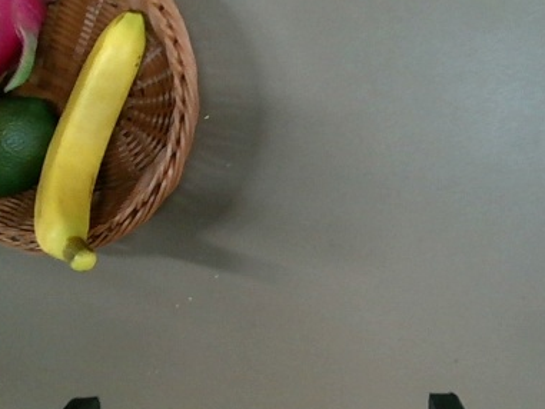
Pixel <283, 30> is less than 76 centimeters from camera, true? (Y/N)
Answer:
Y.
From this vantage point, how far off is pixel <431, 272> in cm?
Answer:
44.6 centimeters.
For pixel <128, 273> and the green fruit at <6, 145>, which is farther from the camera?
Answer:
Pixel <128, 273>.
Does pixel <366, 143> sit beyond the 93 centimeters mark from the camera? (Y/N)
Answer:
N.
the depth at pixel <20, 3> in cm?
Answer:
39.1 centimeters.
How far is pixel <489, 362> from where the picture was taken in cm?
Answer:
45.0 centimeters.
